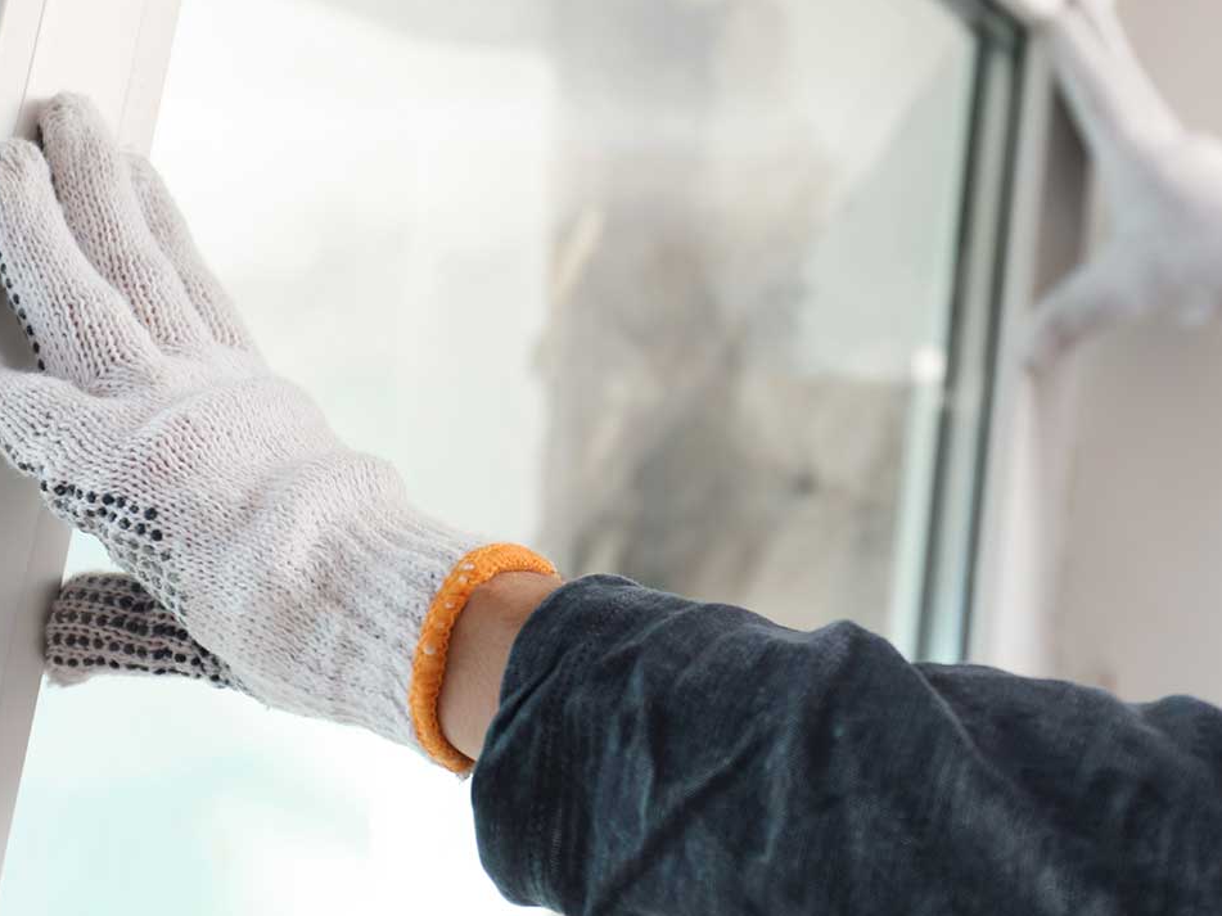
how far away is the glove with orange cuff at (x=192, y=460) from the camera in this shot 0.553 meters.
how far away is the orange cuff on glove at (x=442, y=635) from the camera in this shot 0.554 meters.
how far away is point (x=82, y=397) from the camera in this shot 0.556 meters.
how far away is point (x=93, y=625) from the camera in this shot 0.603 meters.
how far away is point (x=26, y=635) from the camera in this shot 0.607 meters.
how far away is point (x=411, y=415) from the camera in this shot 0.784 meters.
